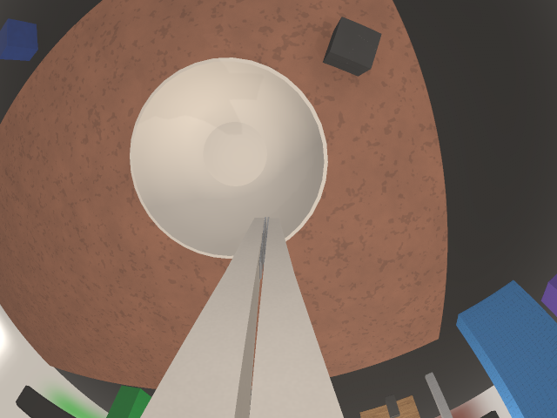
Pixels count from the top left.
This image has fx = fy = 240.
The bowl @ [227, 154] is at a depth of 9.4in.
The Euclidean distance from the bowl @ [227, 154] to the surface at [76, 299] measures 17.8in.
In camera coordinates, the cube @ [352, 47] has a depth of 6.6in.
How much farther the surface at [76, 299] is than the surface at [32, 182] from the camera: 3.4in.
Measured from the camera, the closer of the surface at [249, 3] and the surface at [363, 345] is the surface at [249, 3].
